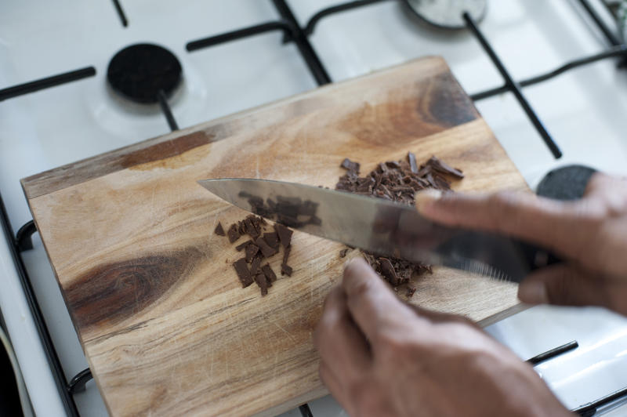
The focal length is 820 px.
the black burner cap near <144, 73> width, estimated (metres):
0.050
the black burner cap near <144, 73> vs the chef's knife farther:
black burner cap
the chocolate piece pile near <396, 191> - width (metres):
0.071
spatial distance the black burner cap near <144, 73> to the chocolate piece pile near <396, 191> (metres):
0.188
the chocolate piece pile near <396, 191> camera range (metres):
0.503
